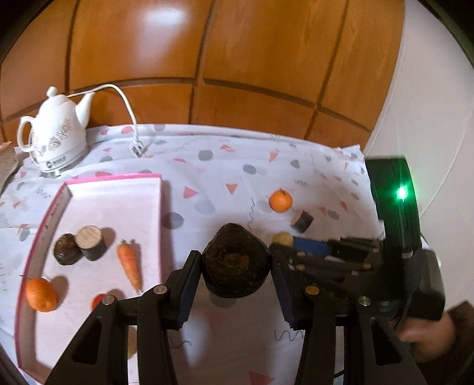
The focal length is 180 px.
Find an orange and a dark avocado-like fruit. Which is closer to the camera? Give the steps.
Orange: pixel (280, 201), depth ~ 29.5 cm
Dark avocado-like fruit: pixel (236, 258), depth ~ 10.9 cm
Comparison: 10.9 < 29.5
Closer to the camera: dark avocado-like fruit
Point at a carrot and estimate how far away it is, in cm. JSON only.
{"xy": [126, 254], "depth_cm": 16.6}
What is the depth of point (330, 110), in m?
0.514
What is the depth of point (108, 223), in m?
0.207
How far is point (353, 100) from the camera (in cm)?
49.6
